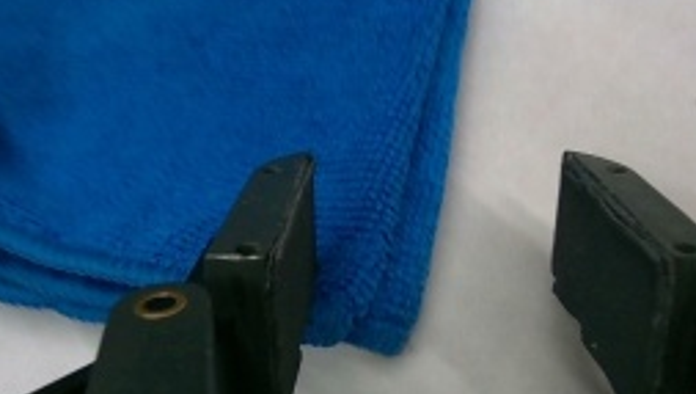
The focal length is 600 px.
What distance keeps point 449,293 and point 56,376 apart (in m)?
0.08

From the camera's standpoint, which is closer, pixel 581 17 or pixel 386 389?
pixel 386 389

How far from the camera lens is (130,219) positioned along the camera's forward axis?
140mm

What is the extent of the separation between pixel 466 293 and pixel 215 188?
0.205 ft

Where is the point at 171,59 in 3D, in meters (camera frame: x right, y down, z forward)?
(-0.051, -0.040, 0.175)

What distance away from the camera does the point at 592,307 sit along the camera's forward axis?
8.3 cm

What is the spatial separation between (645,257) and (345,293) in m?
0.05

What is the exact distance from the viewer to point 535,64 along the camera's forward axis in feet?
0.48

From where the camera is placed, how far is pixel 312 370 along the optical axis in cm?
11.9

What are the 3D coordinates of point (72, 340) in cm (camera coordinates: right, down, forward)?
(-5.8, 3.0, 13.3)

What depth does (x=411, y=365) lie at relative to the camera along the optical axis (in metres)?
0.12

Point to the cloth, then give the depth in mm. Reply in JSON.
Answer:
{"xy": [215, 64], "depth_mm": 171}

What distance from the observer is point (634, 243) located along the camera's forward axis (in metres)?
0.07

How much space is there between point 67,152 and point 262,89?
55mm

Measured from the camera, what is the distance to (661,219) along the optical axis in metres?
0.07

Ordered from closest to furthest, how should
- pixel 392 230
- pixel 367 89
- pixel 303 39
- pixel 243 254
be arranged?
pixel 243 254, pixel 392 230, pixel 367 89, pixel 303 39

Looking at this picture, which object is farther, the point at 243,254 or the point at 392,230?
the point at 392,230

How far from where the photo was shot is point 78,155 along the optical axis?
0.534 ft
